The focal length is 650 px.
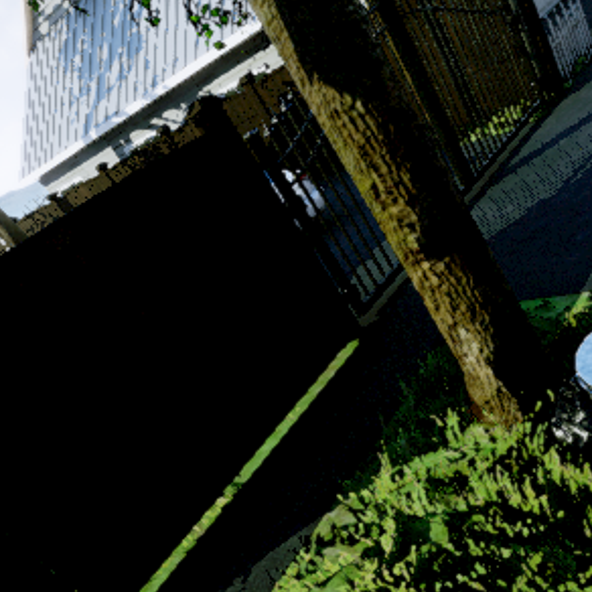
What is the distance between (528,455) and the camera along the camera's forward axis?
12.8ft

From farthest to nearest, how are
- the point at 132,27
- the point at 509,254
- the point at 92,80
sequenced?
the point at 92,80
the point at 132,27
the point at 509,254

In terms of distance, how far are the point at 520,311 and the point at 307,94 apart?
181 cm

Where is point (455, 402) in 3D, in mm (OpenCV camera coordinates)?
(1242, 831, 4828)

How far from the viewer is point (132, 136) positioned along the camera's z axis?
70.9ft

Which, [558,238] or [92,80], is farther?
[92,80]

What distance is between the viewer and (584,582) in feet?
9.65

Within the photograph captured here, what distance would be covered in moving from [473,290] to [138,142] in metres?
19.0

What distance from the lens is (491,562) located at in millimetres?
3382

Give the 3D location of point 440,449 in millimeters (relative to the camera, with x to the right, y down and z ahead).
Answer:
(1066, 1126, 4532)

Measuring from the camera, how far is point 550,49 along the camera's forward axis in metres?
10.7

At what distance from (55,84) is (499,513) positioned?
78.6ft

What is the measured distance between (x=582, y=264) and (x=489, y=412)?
7.15 feet

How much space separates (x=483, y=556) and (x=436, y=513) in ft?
2.04

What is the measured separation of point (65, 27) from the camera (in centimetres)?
2463

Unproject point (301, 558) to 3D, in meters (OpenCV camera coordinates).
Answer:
(0.04, 1.81, 4.32)

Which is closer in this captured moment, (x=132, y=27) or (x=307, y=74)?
(x=307, y=74)

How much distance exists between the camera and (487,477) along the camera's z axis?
3.73 meters

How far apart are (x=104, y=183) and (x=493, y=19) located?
13348 millimetres

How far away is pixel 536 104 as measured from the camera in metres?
10.5

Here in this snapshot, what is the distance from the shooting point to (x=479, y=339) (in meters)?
3.99

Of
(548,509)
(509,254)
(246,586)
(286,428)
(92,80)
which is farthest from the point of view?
(92,80)

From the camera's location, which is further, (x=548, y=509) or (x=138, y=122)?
(x=138, y=122)
